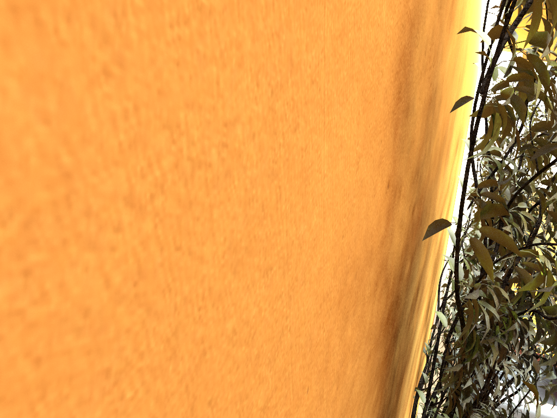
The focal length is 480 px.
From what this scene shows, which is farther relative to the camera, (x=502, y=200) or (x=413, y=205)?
(x=413, y=205)

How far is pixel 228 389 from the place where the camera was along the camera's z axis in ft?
1.06

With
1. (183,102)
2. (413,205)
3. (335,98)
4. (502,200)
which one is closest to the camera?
(183,102)

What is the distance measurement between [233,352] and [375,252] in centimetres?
47

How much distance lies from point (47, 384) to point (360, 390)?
2.45 ft

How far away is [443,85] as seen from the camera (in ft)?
4.19

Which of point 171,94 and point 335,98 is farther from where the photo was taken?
point 335,98

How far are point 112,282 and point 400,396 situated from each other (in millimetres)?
1682

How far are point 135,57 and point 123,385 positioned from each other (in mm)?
141

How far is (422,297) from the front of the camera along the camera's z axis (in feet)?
6.13

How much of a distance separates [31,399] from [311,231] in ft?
0.96

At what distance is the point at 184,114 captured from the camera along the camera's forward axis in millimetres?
225

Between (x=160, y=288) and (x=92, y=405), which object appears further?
(x=160, y=288)

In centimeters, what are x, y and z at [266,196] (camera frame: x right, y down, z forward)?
(-1, -1, 33)

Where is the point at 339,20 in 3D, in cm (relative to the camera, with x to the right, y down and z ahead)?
(5, -16, 41)

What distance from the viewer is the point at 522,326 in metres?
1.17

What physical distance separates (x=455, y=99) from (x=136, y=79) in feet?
5.76

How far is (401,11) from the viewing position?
2.09 feet

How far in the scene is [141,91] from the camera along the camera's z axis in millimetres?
195

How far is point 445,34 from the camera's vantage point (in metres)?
1.13

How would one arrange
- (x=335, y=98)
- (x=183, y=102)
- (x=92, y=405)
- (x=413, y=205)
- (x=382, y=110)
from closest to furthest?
(x=92, y=405) → (x=183, y=102) → (x=335, y=98) → (x=382, y=110) → (x=413, y=205)

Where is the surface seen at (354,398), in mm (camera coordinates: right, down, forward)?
(125, 313, 796)

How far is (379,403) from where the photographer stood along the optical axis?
113 cm
